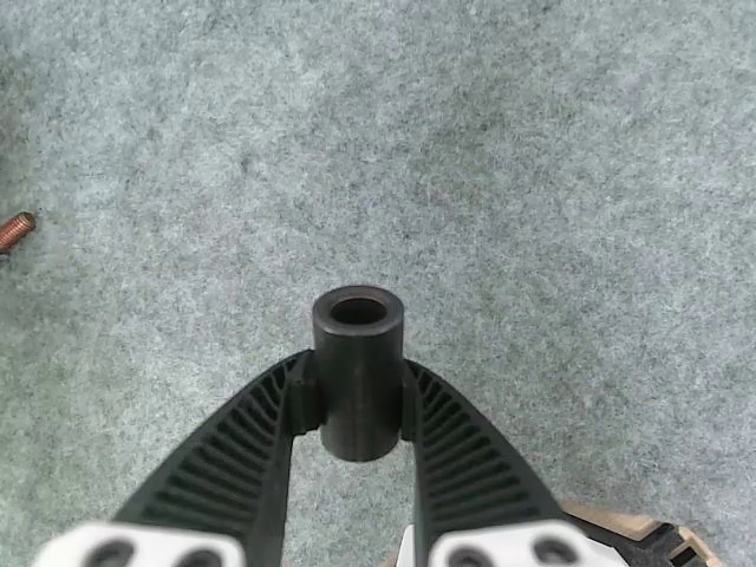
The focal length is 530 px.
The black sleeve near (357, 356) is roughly 1.9 centimeters across.
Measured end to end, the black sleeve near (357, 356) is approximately 4.3 centimeters.
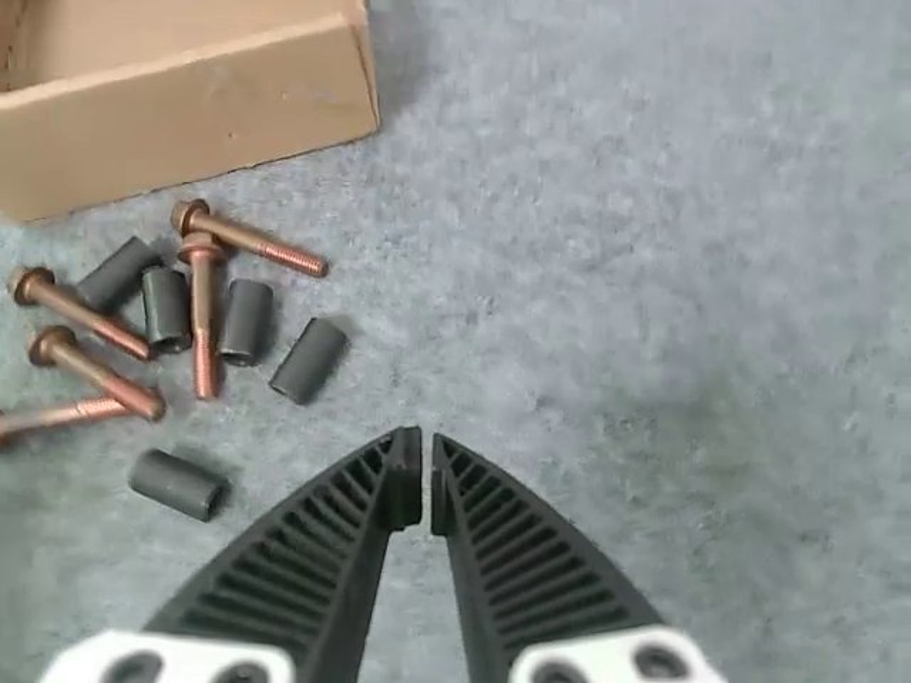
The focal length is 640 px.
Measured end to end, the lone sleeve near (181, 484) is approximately 3.5 centimeters.
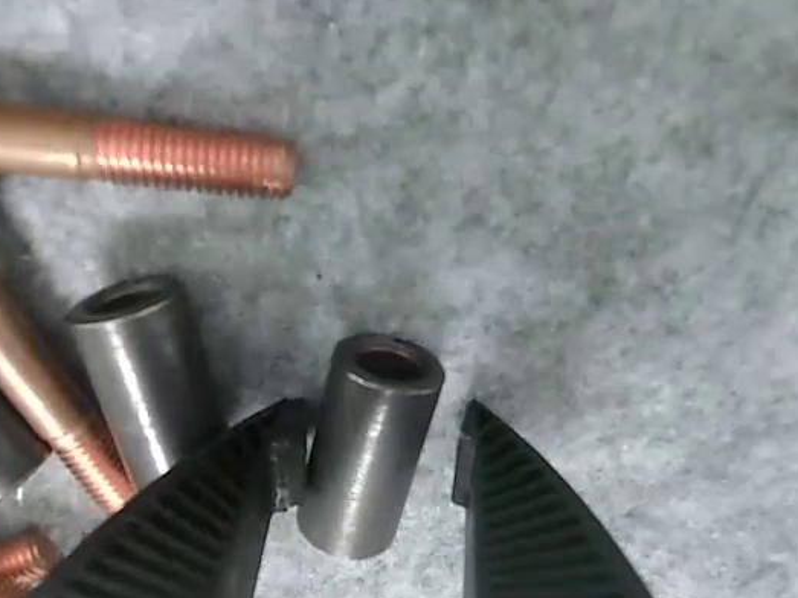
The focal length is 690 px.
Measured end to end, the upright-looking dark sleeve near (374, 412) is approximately 3.8 centimeters.
